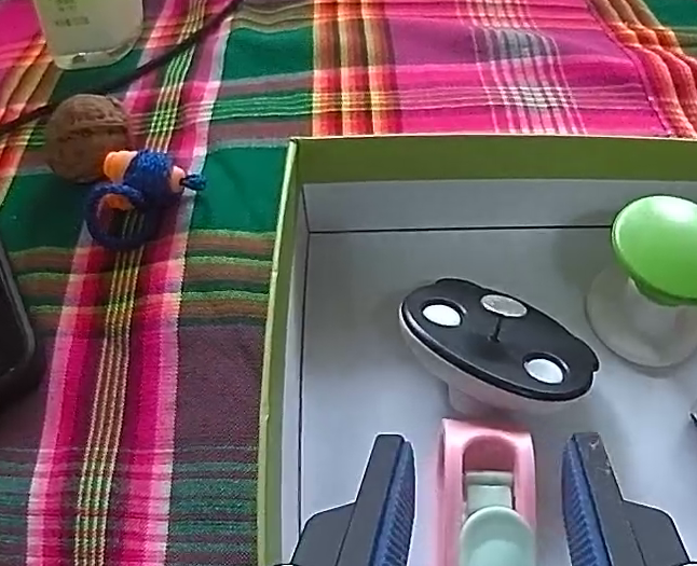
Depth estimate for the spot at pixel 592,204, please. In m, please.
0.178m
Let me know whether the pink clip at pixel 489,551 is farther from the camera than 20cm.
No
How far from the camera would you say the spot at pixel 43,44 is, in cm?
27.9cm
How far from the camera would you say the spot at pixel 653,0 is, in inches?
11.1in
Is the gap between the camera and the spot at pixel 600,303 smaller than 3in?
No
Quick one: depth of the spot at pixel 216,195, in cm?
20.2cm
